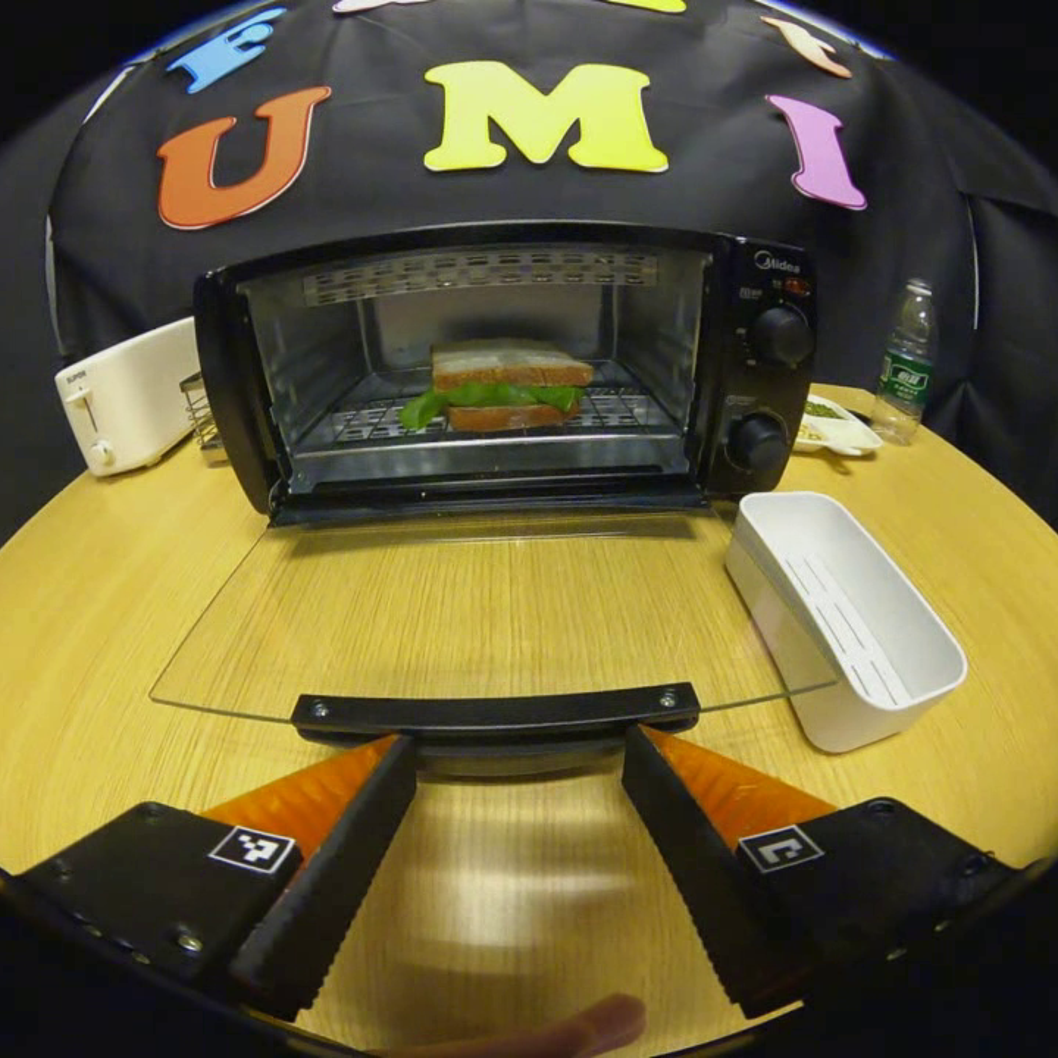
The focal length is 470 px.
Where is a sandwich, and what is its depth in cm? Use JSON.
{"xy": [509, 384], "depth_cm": 25.9}
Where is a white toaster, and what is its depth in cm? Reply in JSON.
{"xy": [143, 423], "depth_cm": 34.9}
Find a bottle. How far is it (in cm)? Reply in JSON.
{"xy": [894, 406], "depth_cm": 35.3}
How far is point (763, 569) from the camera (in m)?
0.198
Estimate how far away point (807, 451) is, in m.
0.348
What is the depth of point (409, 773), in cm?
12.9
